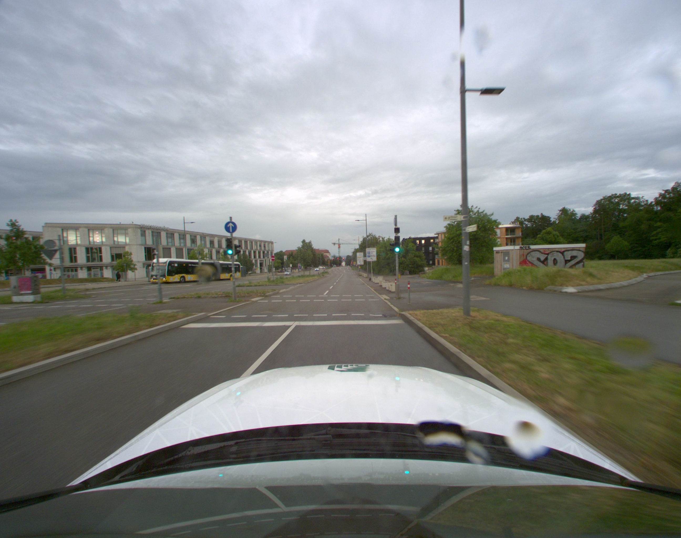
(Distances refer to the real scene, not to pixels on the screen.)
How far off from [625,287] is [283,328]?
60.3 feet

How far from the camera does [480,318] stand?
6.72 m

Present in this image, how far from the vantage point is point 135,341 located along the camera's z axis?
5.59 metres

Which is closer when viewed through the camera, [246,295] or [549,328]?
[549,328]

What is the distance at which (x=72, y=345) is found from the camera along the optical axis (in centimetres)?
475

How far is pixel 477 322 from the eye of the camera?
6.35 meters

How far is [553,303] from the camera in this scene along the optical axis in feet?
28.9

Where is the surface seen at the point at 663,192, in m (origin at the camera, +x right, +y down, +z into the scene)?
(97.85, -22.82, 78.44)

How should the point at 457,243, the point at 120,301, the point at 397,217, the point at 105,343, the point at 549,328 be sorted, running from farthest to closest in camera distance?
the point at 457,243 > the point at 120,301 > the point at 397,217 > the point at 549,328 > the point at 105,343

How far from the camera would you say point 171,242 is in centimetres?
6923

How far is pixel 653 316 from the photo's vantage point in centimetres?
627

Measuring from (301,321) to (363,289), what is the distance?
13.0 metres

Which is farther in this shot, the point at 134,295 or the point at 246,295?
the point at 134,295

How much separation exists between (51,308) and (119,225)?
200 ft

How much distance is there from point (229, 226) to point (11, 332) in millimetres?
7701

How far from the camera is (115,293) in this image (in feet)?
65.2

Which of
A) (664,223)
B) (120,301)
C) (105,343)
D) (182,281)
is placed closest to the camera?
(105,343)

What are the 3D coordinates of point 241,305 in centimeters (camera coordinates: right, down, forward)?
(-456, 164, 1122)

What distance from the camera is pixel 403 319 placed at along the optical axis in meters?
7.66

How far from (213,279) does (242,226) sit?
3433 cm

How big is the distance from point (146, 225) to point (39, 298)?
57792 mm

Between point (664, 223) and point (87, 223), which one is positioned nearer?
point (87, 223)

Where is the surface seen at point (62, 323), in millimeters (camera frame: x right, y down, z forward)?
(-7876, 1545, 7099)
